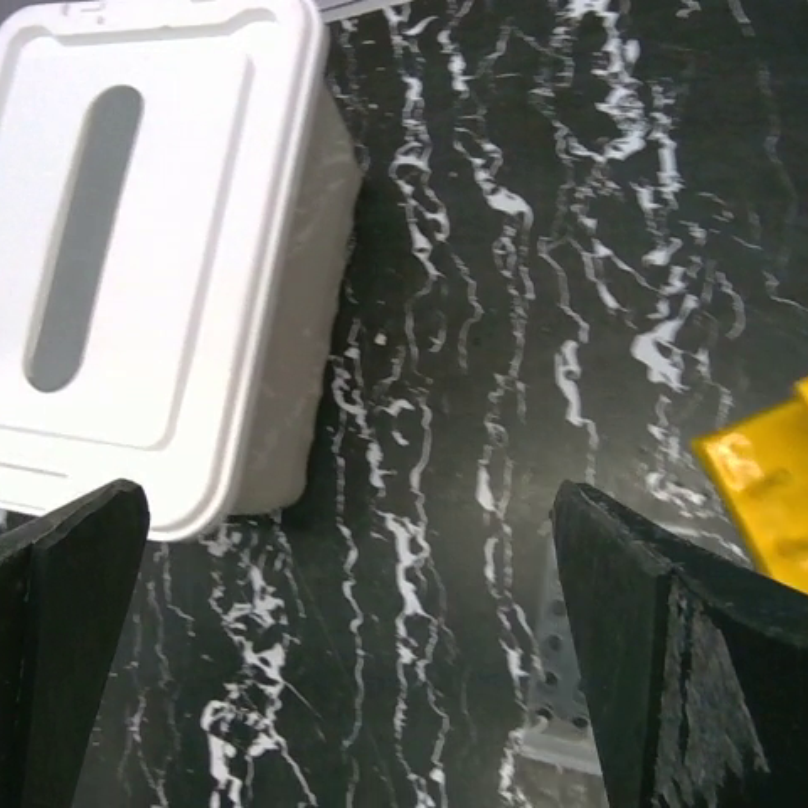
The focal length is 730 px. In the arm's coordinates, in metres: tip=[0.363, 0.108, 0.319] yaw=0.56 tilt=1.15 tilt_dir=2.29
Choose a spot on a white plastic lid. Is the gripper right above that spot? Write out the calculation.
White plastic lid: at (127, 180)
Going straight down, the gripper lands at: (535, 559)
Gap right in the image ≈ -0.175 m
Gap up in the image ≈ 0.188 m
Image right, in the arm's axes = (cos(yaw), sin(yaw)) = (cos(0.56), sin(0.56)) = (0.847, 0.531)
Image up, in the arm's axes = (-sin(yaw), cos(yaw)) = (-0.531, 0.847)
Move = gap right × image right + gap up × image up = -0.175 × (0.847, 0.531) + 0.188 × (-0.531, 0.847) = (-0.248, 0.066) m
Target = tip + move = (0.363, 0.108) + (-0.248, 0.066) = (0.115, 0.174) m
Distance to move = √((-0.248)² + 0.066²) = 0.257 m
Lined up (within 0.02 m)? 0.257 ≥ 0.02, so no
